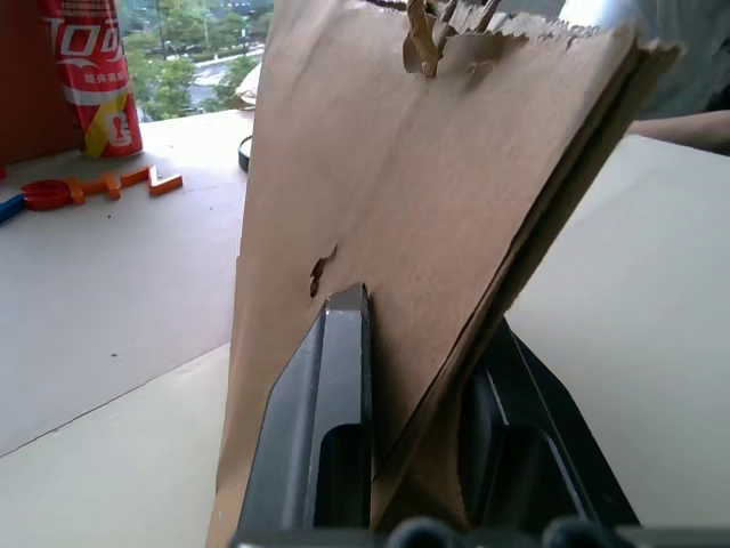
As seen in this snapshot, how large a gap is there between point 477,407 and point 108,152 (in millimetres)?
450

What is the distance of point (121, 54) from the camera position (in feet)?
1.241

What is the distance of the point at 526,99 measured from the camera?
6.6 cm

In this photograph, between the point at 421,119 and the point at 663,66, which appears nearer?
the point at 663,66

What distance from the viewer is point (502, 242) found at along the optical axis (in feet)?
0.202

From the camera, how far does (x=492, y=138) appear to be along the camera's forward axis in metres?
0.069

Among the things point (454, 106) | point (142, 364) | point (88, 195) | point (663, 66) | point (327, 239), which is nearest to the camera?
point (663, 66)

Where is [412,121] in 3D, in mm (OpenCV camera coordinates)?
(9, -32, 92)

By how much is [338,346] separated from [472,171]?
34mm

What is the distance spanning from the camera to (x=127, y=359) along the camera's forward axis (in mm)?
190

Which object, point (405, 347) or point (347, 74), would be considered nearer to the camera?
point (405, 347)

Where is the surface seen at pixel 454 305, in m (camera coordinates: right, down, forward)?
(0.013, 0.004, 0.066)

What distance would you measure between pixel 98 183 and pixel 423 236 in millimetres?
352

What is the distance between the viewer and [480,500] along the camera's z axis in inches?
2.47

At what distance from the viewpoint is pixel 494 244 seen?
63mm

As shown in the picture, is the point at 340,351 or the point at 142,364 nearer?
the point at 340,351

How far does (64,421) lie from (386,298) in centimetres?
14.5

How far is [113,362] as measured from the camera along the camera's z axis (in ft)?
0.619

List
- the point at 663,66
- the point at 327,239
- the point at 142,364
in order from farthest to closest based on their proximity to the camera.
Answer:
the point at 142,364
the point at 327,239
the point at 663,66

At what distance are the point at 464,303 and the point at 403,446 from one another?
0.92 inches

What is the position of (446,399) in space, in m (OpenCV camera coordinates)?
(0.012, 0.017, 0.066)

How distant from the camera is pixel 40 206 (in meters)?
0.322

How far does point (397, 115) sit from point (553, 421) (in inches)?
2.68
